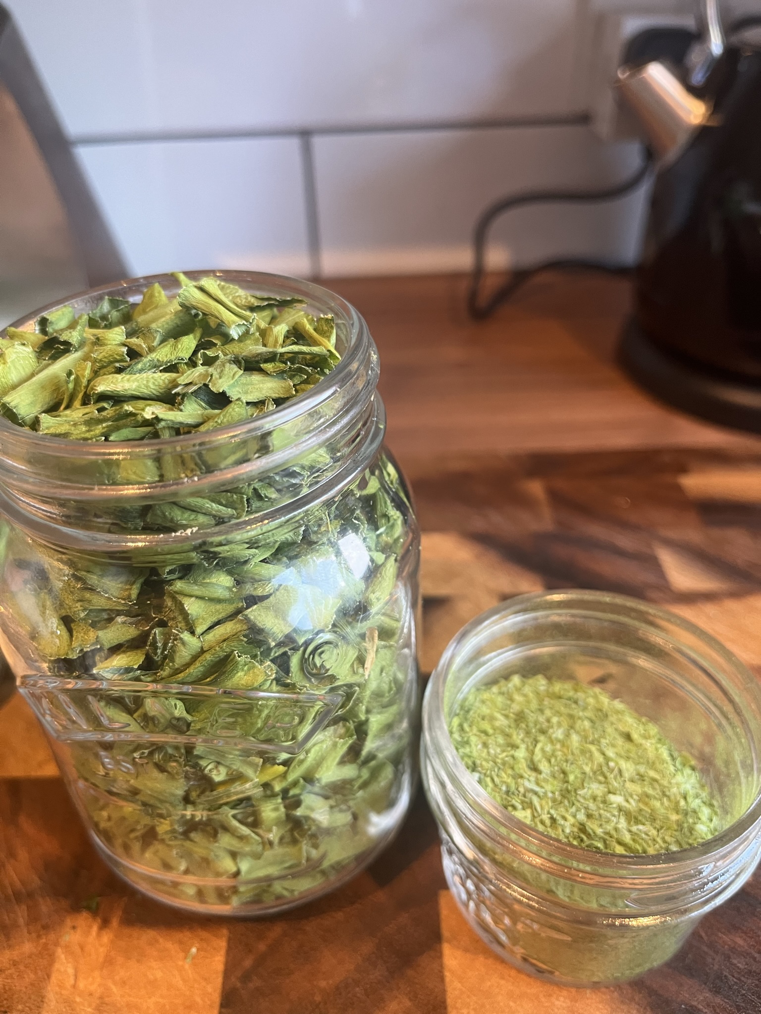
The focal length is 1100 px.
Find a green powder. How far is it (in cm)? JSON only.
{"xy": [581, 767], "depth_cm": 22.3}
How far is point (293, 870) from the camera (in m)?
0.220
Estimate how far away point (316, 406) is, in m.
0.193
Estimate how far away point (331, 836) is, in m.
0.221
